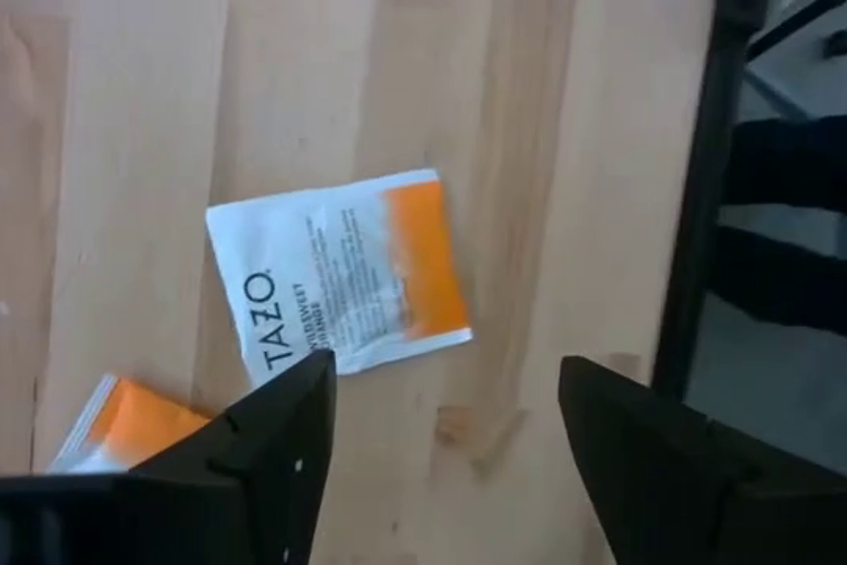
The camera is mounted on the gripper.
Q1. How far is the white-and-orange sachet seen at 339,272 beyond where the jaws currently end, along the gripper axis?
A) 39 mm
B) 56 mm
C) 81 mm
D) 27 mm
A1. C) 81 mm

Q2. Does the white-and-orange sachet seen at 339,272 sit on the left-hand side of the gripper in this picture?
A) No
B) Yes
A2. B) Yes

